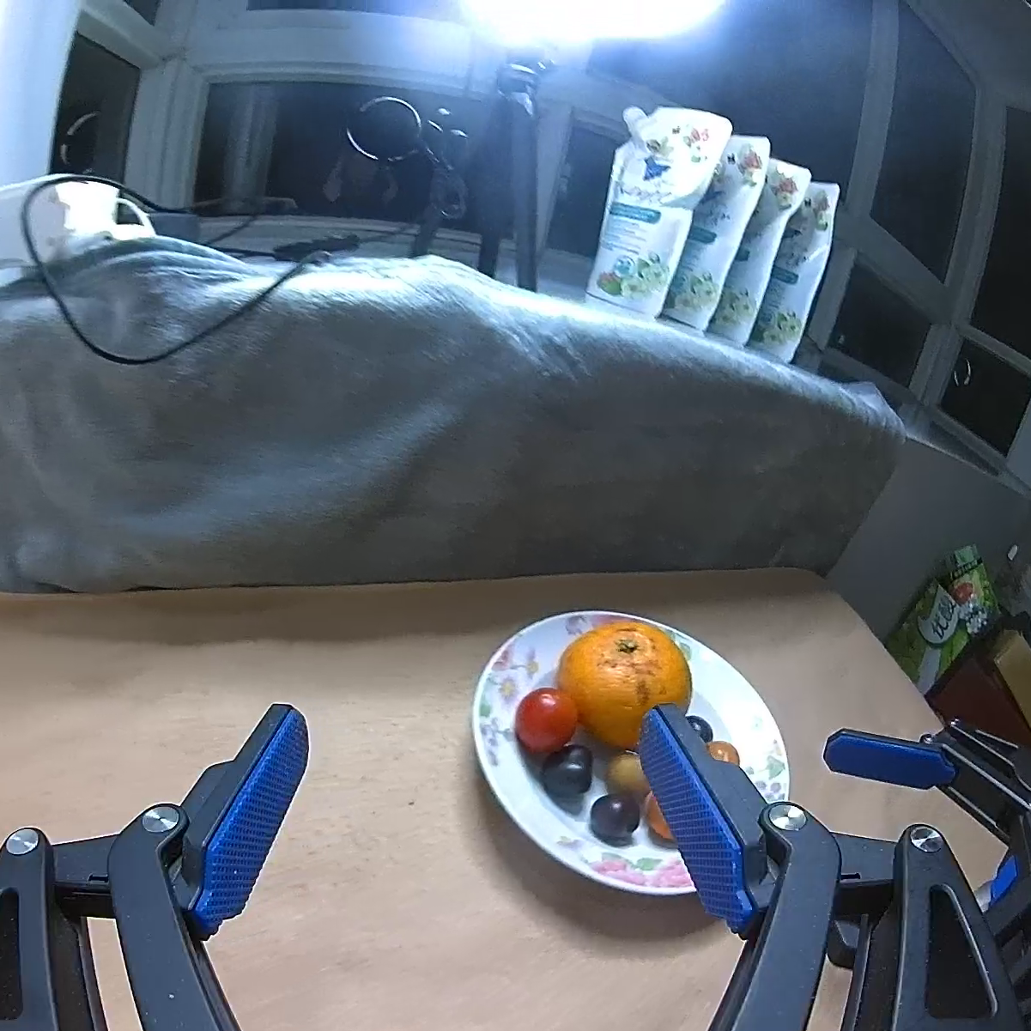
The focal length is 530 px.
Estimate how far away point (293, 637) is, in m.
0.294
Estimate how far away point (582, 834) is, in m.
0.219
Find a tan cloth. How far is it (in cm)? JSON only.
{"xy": [405, 943], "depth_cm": 17.8}
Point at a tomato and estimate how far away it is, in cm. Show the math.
Position in the image: (548, 714)
Edge pixels: (539, 754), (553, 688)
Size in pixels = √((553 - 539)² + (754 - 688)²) = 67 px
Physical size ≈ 3.3 cm
Depth = focal length · physical size / size in pixels = 530 · 3.3 / 67 = 26.1 cm
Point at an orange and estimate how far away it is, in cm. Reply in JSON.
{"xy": [624, 668], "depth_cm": 24.9}
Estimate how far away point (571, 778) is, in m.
0.236
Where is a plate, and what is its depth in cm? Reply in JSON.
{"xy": [648, 865], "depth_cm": 20.1}
